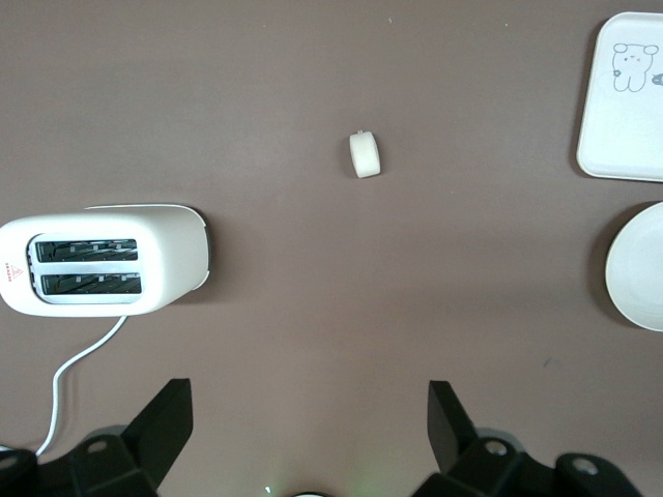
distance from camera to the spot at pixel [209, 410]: 0.677 metres
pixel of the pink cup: no pink cup in view
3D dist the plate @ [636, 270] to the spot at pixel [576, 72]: 0.308 metres
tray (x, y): [628, 97]
